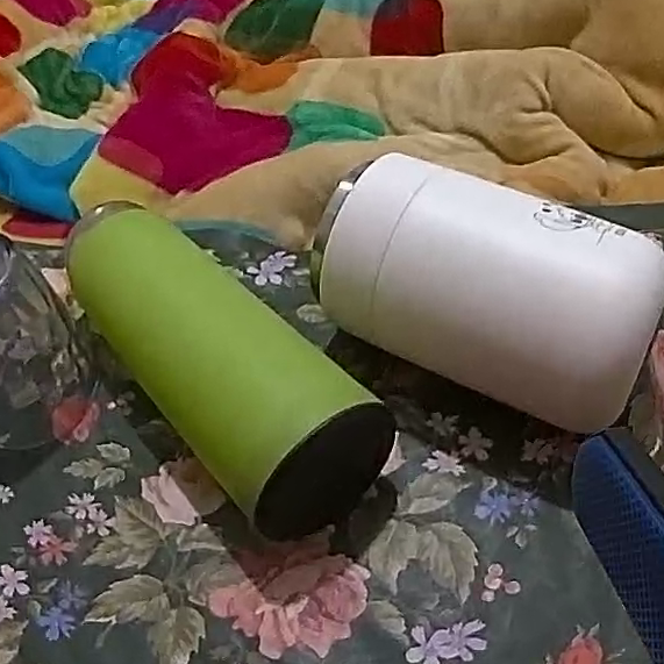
Does the white bottle come in wider than 20 centimetres? (yes/no) No
Does the white bottle have to move left or right to be centred horizontally in the picture? Left
